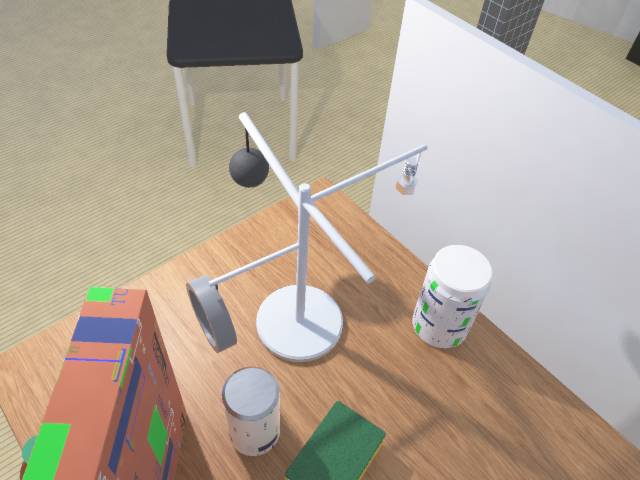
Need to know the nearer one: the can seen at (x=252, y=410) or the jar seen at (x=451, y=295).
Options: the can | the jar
the can
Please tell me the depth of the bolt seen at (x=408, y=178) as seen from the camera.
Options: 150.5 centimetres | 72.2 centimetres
72.2 centimetres
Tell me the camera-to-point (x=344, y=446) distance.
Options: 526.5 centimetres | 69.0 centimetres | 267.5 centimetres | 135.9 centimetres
69.0 centimetres
